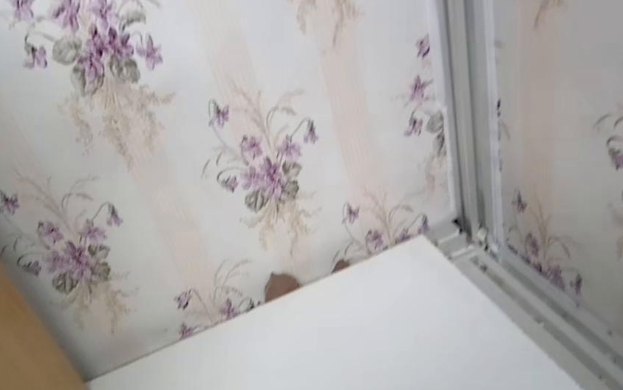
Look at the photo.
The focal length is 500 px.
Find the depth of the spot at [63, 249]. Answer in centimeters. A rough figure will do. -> 48 cm
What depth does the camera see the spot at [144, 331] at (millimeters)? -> 537 mm
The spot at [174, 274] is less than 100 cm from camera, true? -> yep
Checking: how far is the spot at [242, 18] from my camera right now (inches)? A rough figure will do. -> 18 in
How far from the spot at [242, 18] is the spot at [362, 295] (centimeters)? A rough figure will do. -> 27 cm
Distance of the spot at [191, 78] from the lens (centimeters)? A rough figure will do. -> 47 cm
